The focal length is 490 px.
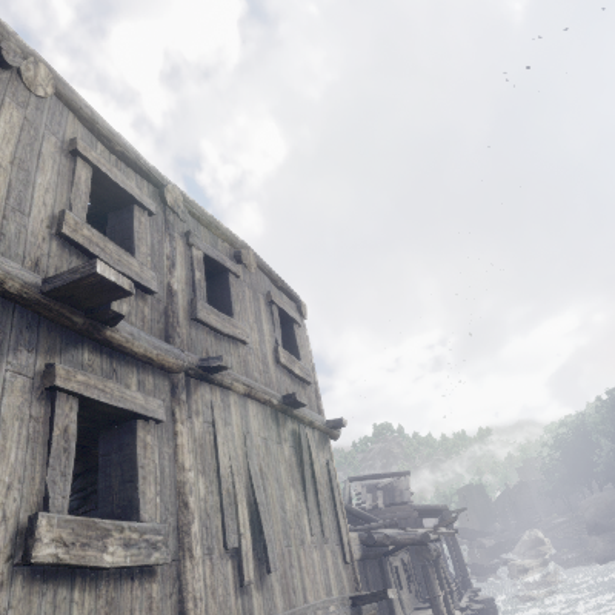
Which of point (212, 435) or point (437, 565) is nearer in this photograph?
point (212, 435)

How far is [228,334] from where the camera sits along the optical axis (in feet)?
24.0

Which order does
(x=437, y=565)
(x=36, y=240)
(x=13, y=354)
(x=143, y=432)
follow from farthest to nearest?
(x=437, y=565), (x=143, y=432), (x=36, y=240), (x=13, y=354)

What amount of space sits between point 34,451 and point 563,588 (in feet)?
142

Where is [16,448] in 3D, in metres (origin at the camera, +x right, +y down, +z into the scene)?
(-2.00, 0.93, 3.89)

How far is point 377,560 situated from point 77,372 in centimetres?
1825

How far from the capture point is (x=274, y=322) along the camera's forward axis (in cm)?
913

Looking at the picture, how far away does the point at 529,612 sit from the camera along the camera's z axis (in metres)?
31.8

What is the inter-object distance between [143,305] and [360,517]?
24.0 m

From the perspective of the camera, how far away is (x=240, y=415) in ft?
22.6

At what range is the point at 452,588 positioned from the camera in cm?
2066

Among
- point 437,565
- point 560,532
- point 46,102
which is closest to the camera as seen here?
point 46,102

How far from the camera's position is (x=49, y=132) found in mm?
5385

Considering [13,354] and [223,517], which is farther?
[223,517]

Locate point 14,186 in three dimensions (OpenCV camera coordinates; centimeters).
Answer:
(-259, -113, 467)

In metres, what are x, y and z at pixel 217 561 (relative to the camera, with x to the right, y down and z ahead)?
(-0.84, 2.48, 5.46)

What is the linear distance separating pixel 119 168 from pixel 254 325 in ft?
10.6

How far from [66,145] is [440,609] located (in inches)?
677

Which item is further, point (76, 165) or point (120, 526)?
point (76, 165)

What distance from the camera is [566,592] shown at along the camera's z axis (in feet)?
114

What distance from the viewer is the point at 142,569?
180 inches

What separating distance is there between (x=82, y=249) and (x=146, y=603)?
317cm

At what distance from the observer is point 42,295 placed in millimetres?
4359
